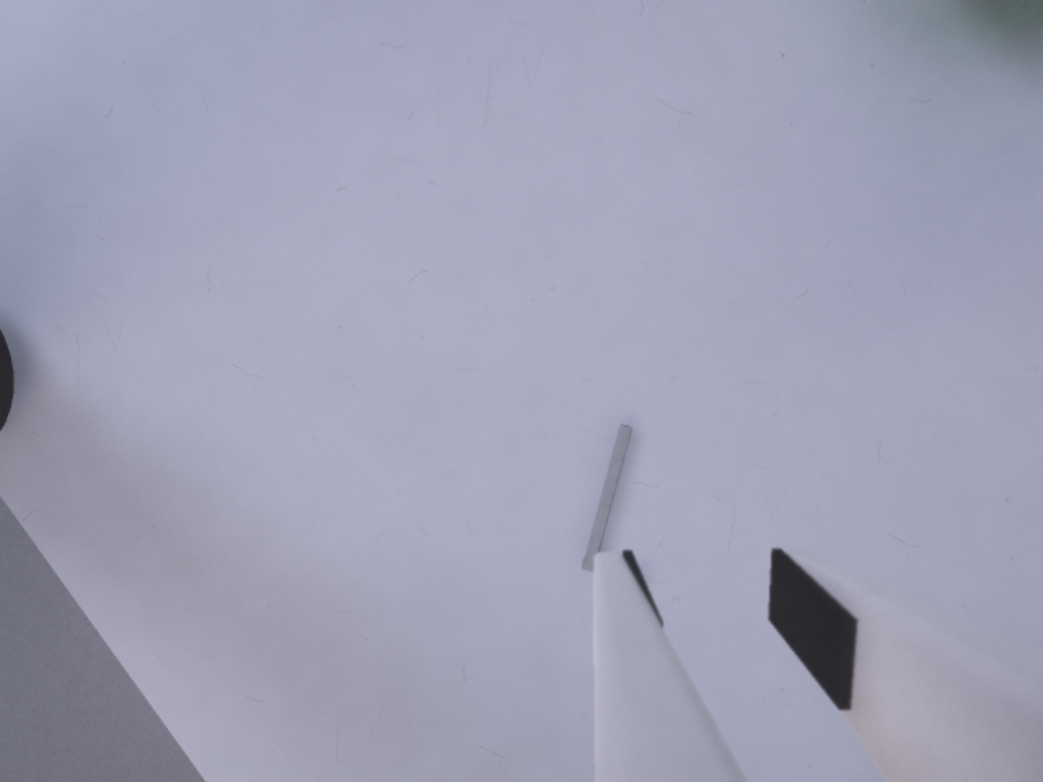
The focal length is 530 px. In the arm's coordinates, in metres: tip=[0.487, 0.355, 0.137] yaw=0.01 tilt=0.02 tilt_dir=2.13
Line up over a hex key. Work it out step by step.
Hex key: pixel (607, 496)
Spot straight below the gripper: (622, 460)
Error right in the picture: about -0.006 m
Error up in the picture: about -0.015 m
Picture right, in the arm's axes = (cos(yaw), sin(yaw)) = (cos(0.01), sin(0.01)) = (1.000, 0.010)
Picture up, in the arm's axes = (-sin(yaw), cos(yaw)) = (-0.010, 1.000)
Move = error right * picture right + error up * picture up = -0.006 * (1.000, 0.010) + (-0.015) * (-0.010, 1.000) = (-0.006, -0.015) m
Target = tip + move = (0.487, 0.355) + (-0.006, -0.015) = (0.481, 0.340) m
Distance to move = sqrt((-0.006)^2 + (-0.015)^2) = 0.016 m
Lined up to begin with (within 0.02 m)? 0.016 < 0.02, so yes
